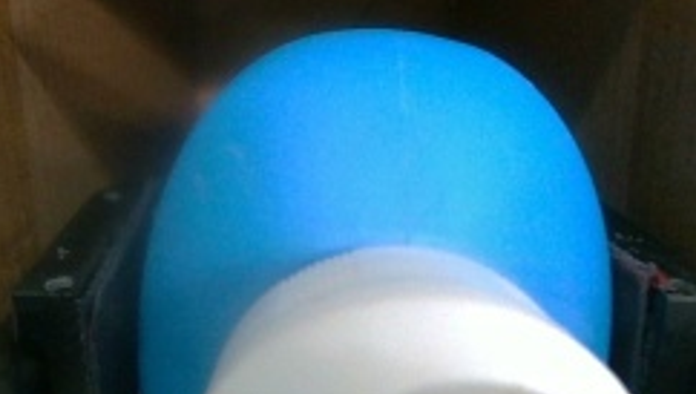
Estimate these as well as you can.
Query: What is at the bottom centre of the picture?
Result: It is a rounded white part that looks like a bottle's cap.
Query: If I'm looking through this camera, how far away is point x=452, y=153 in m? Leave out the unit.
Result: 0.074
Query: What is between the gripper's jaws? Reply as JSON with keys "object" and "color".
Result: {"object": "bottle", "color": "blue and white"}
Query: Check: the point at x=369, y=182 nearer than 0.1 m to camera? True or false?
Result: True
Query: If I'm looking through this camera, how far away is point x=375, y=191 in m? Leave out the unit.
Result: 0.071
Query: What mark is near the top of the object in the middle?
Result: a faint, thin pale line
